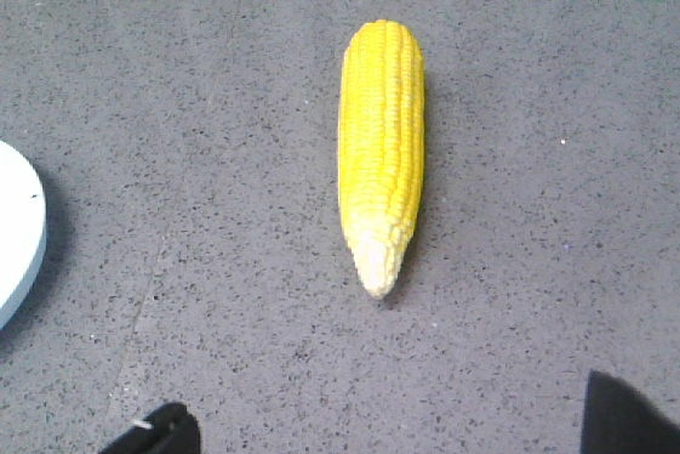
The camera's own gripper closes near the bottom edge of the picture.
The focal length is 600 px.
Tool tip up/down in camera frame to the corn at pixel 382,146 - Up.
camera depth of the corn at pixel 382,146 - 30.7cm.
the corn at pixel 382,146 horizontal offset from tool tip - 0.6cm to the left.
